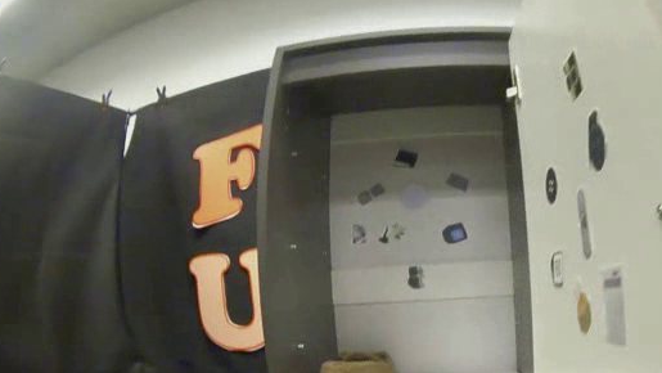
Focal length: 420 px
(1) Which is further off, pixel 253,239 or pixel 467,219? Tell me briefly.
Solution: The more distant is pixel 253,239.
(2) What's the camera depth reading for pixel 350,70 (cm)? Tell me briefly.
Solution: Roughly 61.4 cm from the viewpoint.
(3) How much farther than pixel 508,286 is pixel 454,9 from the camera (cm)? Tell me briefly.
Solution: The gap is 53.6 cm.
(4) Let me know the depth of pixel 205,214. Use cm. Tell me briefly.
Solution: That's 111.9 cm.
(5) Please tell me the depth of pixel 163,104 as seen from the camera. Use cm. Tell me briefly.
Solution: It's about 138.9 cm away.
(6) What distance separates pixel 508,286 from pixel 205,214 (cm)? Tell me briefly.
Solution: Around 79.9 cm.
(7) How far is pixel 253,239 located from pixel 454,9 (cm)? Tell me briefly.
Solution: My estimate is 100.3 cm.
